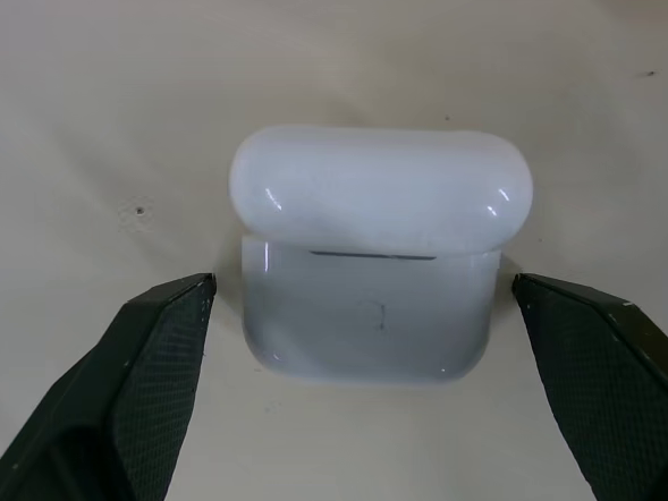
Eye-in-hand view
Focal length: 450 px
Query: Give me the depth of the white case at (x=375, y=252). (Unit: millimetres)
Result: 78
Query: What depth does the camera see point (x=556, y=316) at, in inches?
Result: 3.3
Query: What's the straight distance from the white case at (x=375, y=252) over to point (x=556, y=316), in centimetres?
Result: 3.7
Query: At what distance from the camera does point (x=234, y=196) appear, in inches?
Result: 3.0
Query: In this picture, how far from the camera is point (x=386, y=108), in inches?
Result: 4.0
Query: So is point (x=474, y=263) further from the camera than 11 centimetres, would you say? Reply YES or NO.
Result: NO
